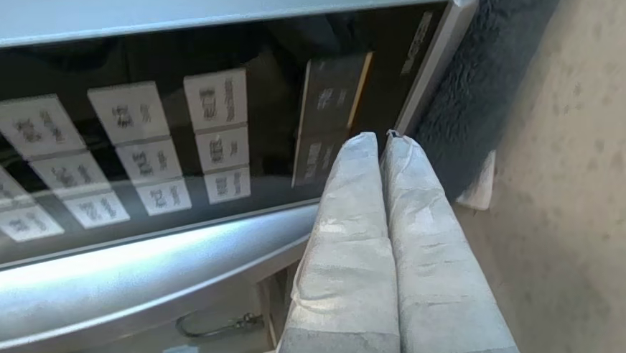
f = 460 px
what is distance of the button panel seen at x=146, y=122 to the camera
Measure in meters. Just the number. 0.117
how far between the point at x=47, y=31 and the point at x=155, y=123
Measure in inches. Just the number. 1.3
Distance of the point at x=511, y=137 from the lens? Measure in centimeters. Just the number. 14.1
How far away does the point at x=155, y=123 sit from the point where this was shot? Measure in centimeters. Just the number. 11.8
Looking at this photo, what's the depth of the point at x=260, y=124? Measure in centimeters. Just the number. 12.9
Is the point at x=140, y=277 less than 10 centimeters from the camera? no
